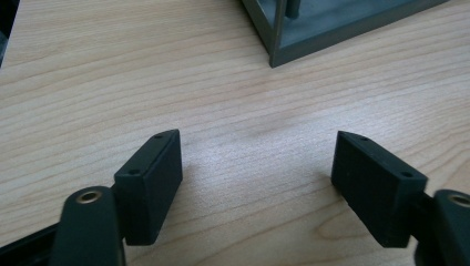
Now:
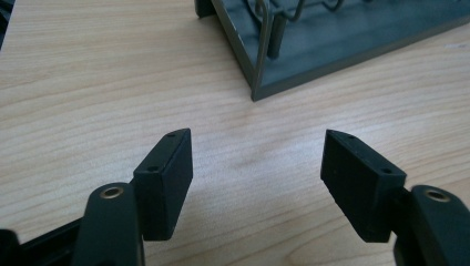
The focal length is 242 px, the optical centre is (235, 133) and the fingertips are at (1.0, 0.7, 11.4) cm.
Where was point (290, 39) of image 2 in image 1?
out of view
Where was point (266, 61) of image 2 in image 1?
[284, 21]
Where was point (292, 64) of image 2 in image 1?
[313, 24]
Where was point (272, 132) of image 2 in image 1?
[293, 98]
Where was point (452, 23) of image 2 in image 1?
out of view
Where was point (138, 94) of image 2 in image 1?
[148, 65]
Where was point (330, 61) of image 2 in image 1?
[357, 19]
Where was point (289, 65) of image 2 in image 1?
[311, 25]
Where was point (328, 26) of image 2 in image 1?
out of view
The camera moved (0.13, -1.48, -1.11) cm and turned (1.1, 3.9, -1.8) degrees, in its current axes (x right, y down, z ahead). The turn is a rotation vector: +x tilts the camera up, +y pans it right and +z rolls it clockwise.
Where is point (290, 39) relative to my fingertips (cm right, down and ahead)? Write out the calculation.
In image 1: out of view, so can't triangulate
Depth ≈ 15.4 cm
Right of the camera = (x - centre x) · depth / focal length = (290 - 235) · 15.4 / 242 = 3.5 cm
Down from the camera = (y - centre y) · depth / focal length = (39 - 133) · 15.4 / 242 = -6.0 cm
From the fingertips = (right, down, depth) - fingertips = (3.5, -6.0, 15.4) - (1.0, 0.7, 11.4) = (2.5, -6.7, 4.0) cm
Would closing now pinch that exact spot? no
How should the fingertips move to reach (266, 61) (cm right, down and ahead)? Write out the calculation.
In image 1: (284, 21)
Lens distortion: small
Corrected for the turn = (284, 21) rotated by (-1.1, -3.9, 1.8) degrees = (270, 29)
Parallax in y = 29 - 61 = -32 px
Pixels from centre = 29 - 133 = -104 px
Depth = (focal length · move down - pixels from centre · move ahead) / parallax = (242 · (-1.48) - (-104) · (-1.11)) / (-32) = (-358.16 - 115.44) / (-32) = -473.6 / (-32) = 14.8 cm
Right of the camera = (x - centre x) · depth / focal length = (266 - 235) · 14.8 / 242 = 1.9 cm
Down from the camera = (y - centre y) · depth / focal length = (61 - 133) · 14.8 / 242 = -4.4 cm
From the fingertips = (right, down, depth) - fingertips = (1.9, -4.4, 14.8) - (1.0, 0.7, 11.4) = (0.9, -5.1, 3.4) cm
Would closing now pinch that exact spot? no
